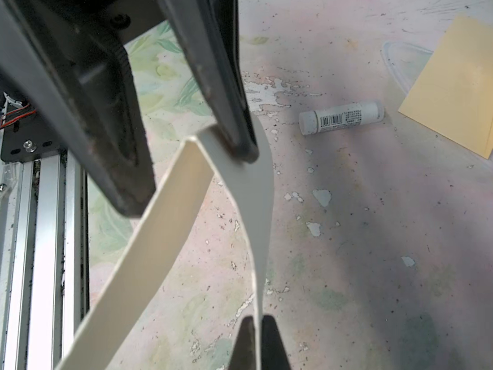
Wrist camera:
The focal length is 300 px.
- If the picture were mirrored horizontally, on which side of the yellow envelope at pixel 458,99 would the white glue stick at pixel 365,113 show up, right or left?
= right
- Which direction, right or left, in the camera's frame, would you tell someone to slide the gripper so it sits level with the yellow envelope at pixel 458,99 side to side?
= right
